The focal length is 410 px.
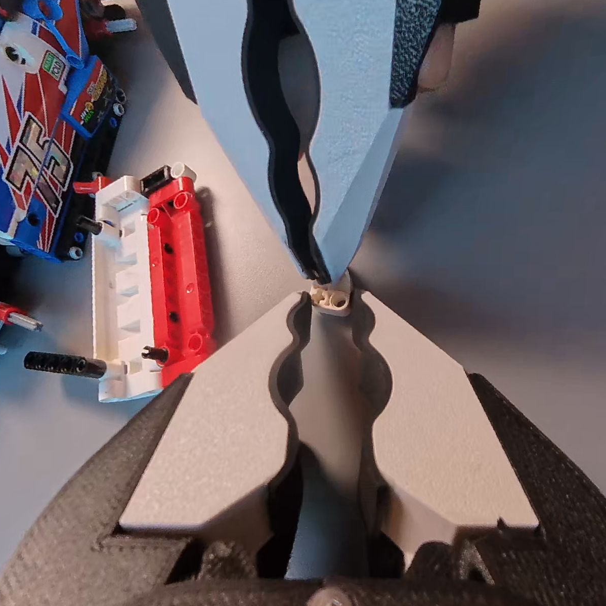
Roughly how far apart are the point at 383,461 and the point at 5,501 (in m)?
0.177

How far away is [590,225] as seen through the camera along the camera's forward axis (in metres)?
0.139

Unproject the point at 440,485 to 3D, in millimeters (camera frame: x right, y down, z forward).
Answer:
(24, 32, 66)

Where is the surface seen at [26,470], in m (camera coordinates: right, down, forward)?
(-0.113, 0.071, 0.174)

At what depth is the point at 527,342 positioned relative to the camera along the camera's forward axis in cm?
13.2

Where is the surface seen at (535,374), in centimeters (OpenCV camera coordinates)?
(7.8, 2.4, 12.8)

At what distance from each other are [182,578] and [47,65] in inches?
8.80

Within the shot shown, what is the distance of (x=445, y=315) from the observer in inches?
5.64

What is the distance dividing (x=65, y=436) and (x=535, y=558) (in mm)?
179

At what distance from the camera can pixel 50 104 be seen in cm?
20.1

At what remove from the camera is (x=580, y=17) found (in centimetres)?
16.8

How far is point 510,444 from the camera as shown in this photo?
0.073m

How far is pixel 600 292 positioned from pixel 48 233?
0.227m

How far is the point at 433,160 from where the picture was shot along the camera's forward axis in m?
0.166

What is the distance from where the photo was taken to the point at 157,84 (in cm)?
23.1

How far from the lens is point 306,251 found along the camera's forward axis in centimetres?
14.3
